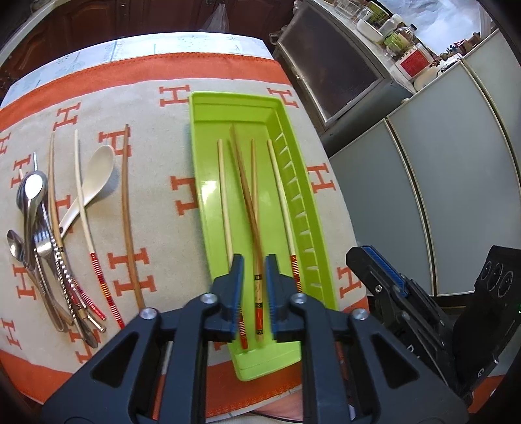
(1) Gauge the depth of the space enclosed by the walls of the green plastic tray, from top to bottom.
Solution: 0.044 metres
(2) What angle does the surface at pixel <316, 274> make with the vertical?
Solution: 7 degrees
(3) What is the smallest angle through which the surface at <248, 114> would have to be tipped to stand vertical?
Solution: 15 degrees
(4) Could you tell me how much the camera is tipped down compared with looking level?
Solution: 64 degrees
